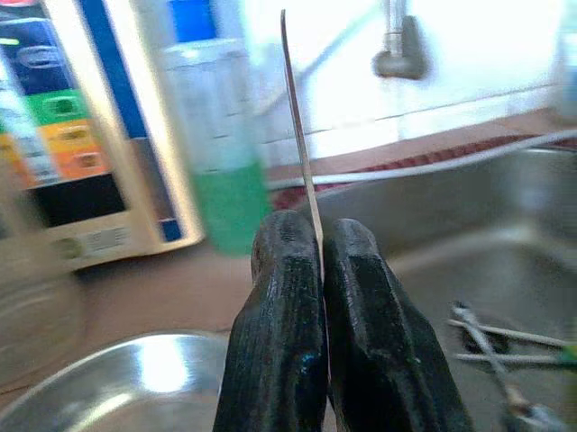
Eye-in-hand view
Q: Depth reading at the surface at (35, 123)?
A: around 23.6 centimeters
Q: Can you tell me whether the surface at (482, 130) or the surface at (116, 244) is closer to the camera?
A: the surface at (116, 244)
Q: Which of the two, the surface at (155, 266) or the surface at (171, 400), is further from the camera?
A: the surface at (155, 266)
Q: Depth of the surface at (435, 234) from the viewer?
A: around 50.5 centimeters
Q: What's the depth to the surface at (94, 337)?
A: around 25.5 centimeters
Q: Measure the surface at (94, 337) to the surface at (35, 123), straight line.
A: around 15.1 centimeters
